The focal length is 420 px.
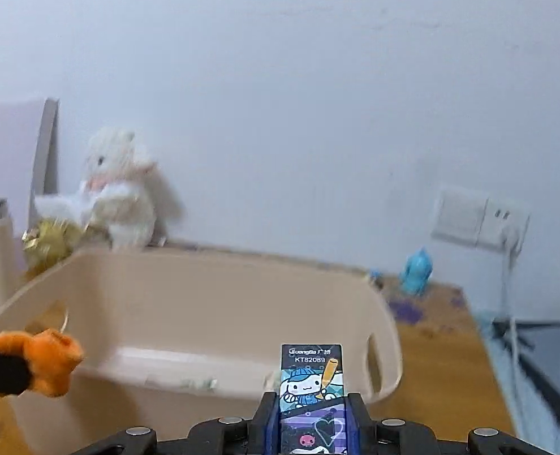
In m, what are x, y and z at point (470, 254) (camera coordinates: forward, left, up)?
(0.707, -0.342, -0.041)

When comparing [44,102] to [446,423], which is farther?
[44,102]

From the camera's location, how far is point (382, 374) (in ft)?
0.896

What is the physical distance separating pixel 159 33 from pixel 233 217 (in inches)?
15.35

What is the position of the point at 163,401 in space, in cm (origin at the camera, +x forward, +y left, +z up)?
(21.1, 6.6, -9.3)

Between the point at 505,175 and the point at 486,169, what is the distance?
3.8 cm

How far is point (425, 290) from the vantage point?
27.08 inches

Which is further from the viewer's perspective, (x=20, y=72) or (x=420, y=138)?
(x=20, y=72)

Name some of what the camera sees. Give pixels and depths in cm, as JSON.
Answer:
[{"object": "small cartoon-printed box", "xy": [312, 391], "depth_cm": 12.7}]

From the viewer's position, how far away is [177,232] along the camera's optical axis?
0.819 m

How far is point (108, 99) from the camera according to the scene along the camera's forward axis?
30.60 inches

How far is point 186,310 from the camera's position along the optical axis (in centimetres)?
41.7

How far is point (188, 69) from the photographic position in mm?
732

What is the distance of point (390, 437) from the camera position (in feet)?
0.293

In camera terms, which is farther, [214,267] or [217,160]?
[217,160]

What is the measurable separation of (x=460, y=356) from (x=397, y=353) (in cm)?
28.3

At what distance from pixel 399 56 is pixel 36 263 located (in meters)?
0.695

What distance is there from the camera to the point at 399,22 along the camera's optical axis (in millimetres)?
636
